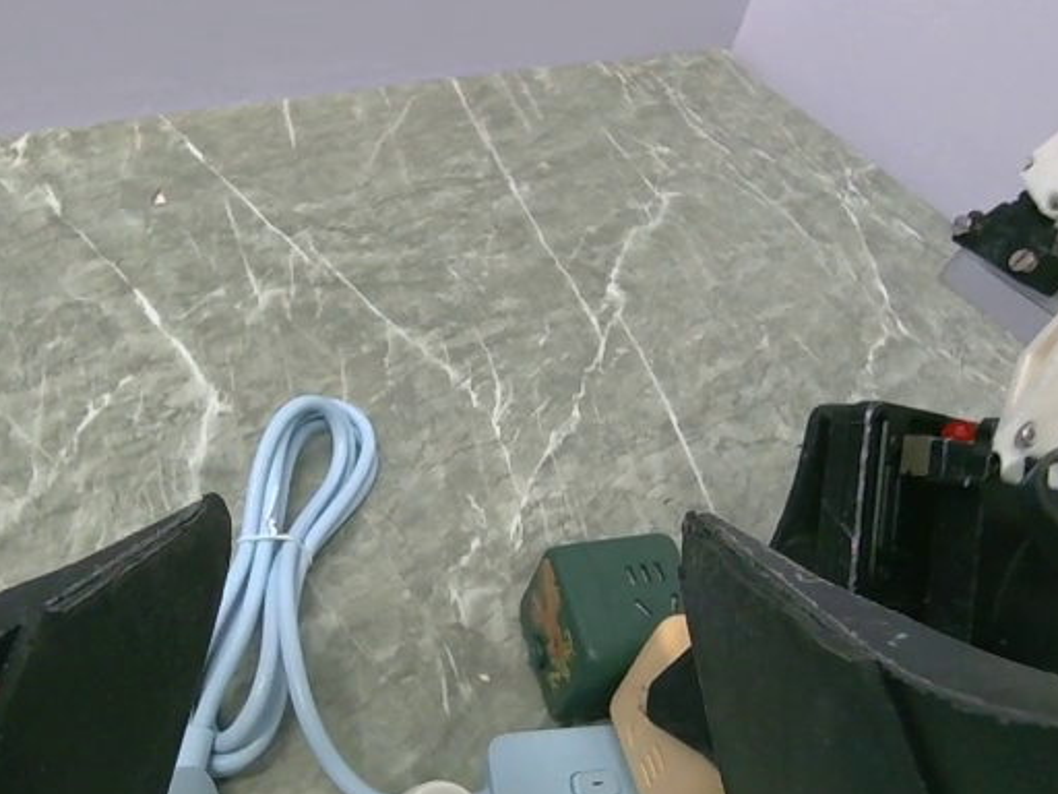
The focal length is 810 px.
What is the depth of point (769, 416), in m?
0.483
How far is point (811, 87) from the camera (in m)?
0.790
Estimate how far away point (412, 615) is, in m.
0.354
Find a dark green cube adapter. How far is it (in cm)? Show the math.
Position in the image: (596, 600)
Edge pixels: (594, 543), (612, 695)
Apparent span = √((612 - 594)² + (695 - 543)²) = 153 px
Actual span ≈ 5.9 cm
Distance from the camera = focal length × actual span / apparent span = 810 × 5.9 / 153 = 31.2 cm
